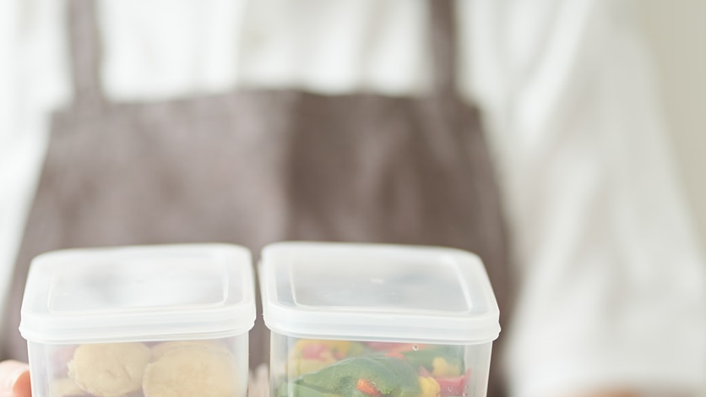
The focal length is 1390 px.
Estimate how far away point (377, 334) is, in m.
0.606
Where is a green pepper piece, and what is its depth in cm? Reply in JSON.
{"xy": [368, 382], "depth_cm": 60.4}
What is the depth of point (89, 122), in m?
0.899
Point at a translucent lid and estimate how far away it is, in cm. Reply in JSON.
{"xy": [139, 293], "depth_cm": 62.8}
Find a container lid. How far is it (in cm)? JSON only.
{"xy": [377, 292], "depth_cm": 63.5}
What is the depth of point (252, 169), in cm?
88.2
